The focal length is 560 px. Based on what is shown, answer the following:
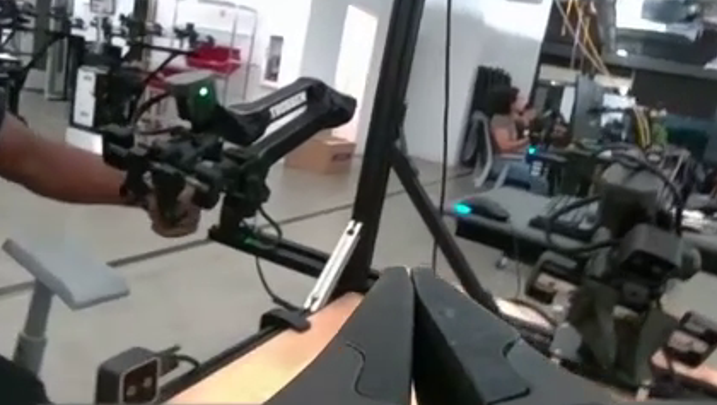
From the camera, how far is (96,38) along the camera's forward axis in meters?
4.541

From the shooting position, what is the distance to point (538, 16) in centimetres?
476.2

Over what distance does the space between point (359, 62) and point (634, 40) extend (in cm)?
244.8

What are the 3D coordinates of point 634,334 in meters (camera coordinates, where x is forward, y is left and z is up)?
(0.546, -0.273, -0.130)

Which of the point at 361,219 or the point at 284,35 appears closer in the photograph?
the point at 361,219

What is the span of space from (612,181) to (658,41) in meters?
4.740

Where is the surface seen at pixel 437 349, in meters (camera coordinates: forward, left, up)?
(0.079, -0.011, -0.021)

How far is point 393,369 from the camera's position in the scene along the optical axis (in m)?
0.067

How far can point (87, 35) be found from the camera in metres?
4.534

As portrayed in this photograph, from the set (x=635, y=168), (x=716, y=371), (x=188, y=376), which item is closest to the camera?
(x=188, y=376)

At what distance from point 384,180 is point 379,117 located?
9.4 centimetres

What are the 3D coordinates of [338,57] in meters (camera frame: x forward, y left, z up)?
(5.326, 0.188, 1.400)

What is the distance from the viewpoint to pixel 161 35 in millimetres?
4750

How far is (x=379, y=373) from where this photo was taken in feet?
0.215

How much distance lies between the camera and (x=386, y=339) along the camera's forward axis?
75mm

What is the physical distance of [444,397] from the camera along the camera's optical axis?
0.249 ft

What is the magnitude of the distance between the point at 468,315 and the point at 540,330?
79.1cm

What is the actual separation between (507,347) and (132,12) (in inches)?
206.32

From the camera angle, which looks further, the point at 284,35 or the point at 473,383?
the point at 284,35

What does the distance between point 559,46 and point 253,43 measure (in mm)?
2694

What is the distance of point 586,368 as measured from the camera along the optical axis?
71.5cm

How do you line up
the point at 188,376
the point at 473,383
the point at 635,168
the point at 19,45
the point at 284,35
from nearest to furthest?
the point at 473,383 < the point at 188,376 < the point at 635,168 < the point at 19,45 < the point at 284,35

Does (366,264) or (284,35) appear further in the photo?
(284,35)
